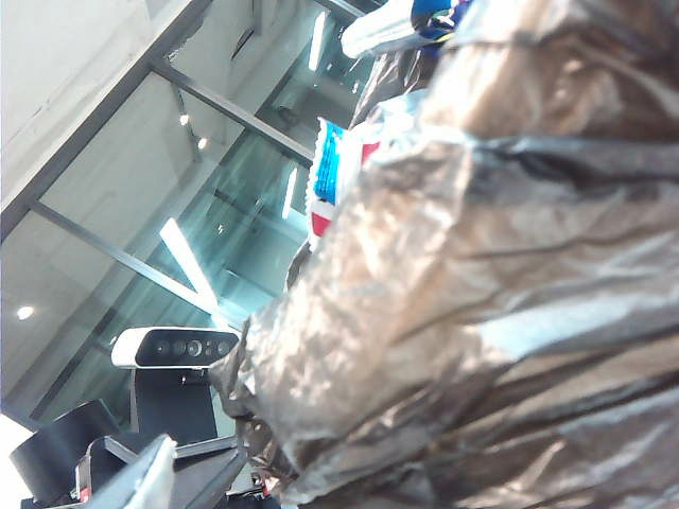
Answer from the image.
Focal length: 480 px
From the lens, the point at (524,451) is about 6.6 cm away.
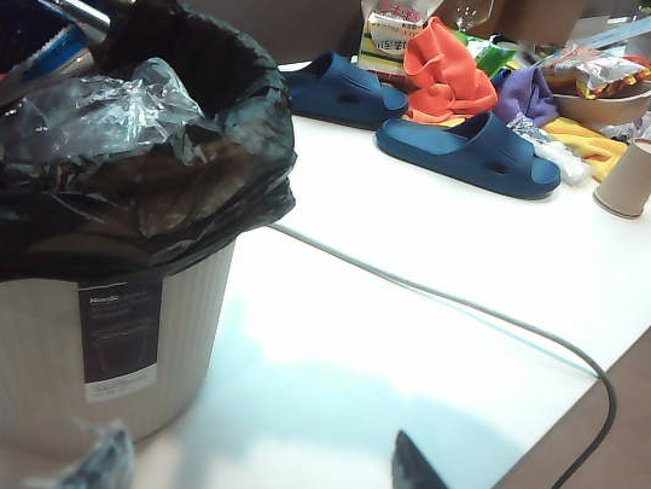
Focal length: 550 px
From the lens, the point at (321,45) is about 100.8 cm away.
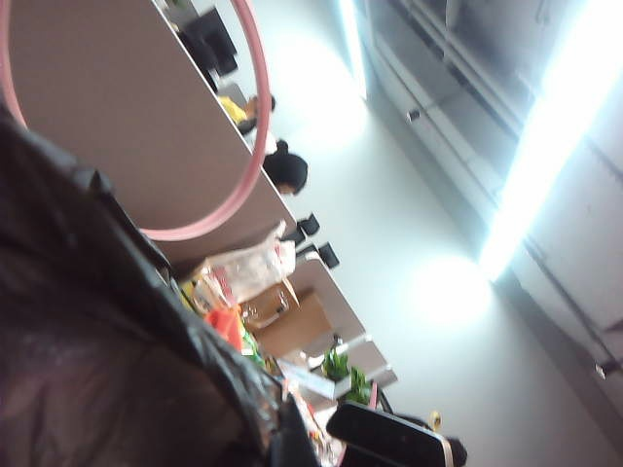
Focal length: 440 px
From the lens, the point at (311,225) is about 377.7 cm away.
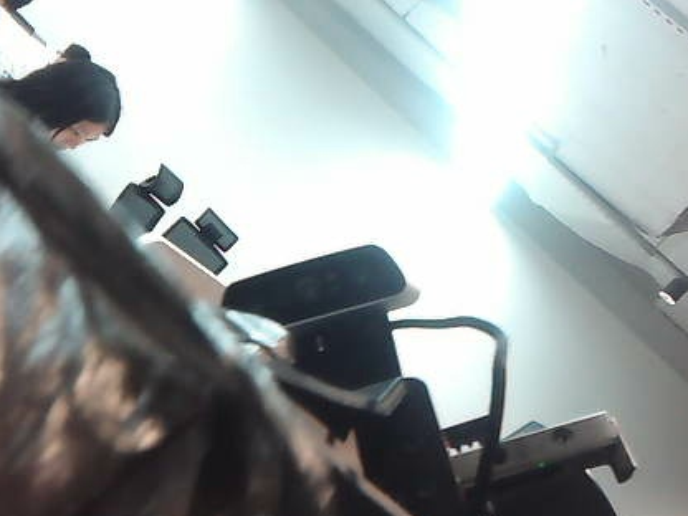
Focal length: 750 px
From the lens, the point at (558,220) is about 481.7 cm away.
